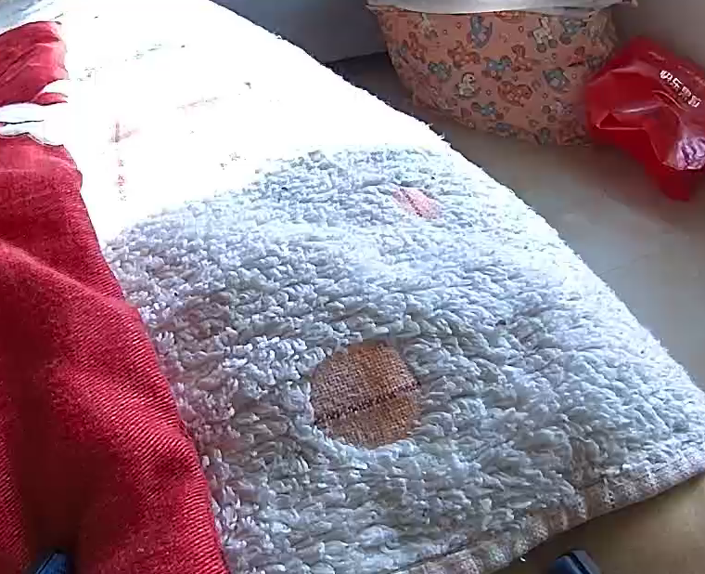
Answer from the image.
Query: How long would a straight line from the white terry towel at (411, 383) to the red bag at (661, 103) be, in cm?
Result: I get 119.2 cm.
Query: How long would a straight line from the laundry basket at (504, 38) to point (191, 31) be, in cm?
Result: I get 85.3 cm.
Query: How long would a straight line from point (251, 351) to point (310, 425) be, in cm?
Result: I get 2.0 cm.
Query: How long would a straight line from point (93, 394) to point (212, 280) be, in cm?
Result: I get 3.7 cm.
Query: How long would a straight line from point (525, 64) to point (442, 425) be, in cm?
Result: I get 112.9 cm.
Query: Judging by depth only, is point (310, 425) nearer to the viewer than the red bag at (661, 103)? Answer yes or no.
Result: Yes.
